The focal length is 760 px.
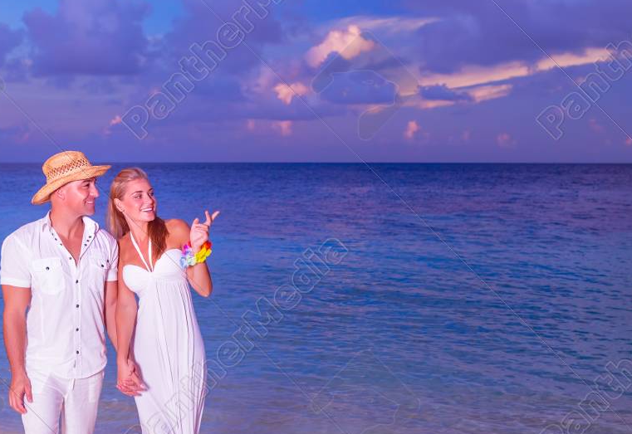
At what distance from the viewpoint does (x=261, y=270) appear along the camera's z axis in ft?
51.5

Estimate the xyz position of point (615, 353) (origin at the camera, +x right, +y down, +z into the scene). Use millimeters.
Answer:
(3637, 1680, 9392)

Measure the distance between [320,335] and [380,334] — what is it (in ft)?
2.69

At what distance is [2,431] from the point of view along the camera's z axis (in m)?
6.27

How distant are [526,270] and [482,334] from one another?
6207mm

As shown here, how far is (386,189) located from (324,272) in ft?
98.8

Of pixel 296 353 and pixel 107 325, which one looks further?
pixel 296 353

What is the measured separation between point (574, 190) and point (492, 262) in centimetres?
2917

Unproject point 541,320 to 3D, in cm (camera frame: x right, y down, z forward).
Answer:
(326, 152, 1115)

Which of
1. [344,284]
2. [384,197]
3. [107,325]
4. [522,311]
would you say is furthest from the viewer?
[384,197]

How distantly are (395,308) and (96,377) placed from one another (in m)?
8.10

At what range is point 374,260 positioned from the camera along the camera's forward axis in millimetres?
16938

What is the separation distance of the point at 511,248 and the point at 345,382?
12370 mm

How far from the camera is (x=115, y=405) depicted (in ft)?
23.4

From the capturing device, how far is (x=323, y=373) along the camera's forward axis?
827cm

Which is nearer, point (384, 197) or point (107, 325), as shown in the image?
point (107, 325)

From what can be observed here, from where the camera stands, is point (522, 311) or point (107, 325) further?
point (522, 311)

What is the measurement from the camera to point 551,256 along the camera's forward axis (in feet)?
59.5

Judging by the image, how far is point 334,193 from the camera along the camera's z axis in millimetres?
41323

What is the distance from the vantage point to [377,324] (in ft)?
34.7

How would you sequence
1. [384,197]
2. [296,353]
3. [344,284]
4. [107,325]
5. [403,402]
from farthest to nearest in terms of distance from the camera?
1. [384,197]
2. [344,284]
3. [296,353]
4. [403,402]
5. [107,325]

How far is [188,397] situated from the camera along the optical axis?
4417mm

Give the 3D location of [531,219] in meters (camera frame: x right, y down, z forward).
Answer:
(7.44, 0.13, 26.94)
